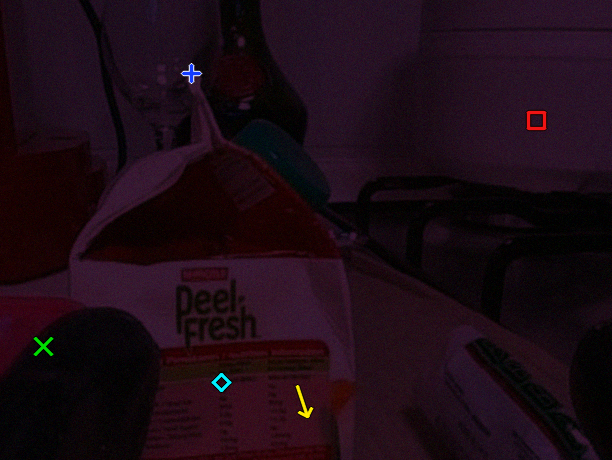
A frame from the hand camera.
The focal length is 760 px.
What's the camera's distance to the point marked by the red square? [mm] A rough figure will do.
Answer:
449
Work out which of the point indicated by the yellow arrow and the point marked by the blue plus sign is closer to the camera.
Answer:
point indicated by the yellow arrow
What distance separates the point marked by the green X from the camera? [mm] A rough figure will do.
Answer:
81
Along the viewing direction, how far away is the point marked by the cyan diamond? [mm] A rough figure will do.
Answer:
168
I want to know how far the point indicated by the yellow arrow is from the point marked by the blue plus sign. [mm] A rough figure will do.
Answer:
390
